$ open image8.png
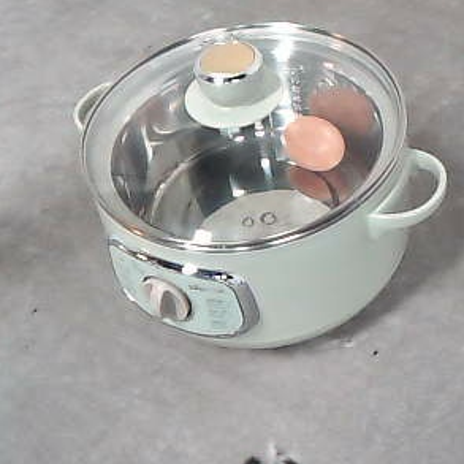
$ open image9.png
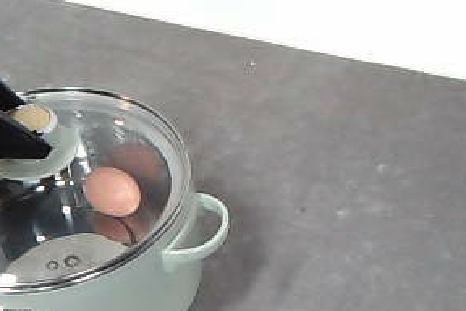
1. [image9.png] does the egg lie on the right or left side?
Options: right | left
left
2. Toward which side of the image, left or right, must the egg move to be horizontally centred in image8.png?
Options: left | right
left
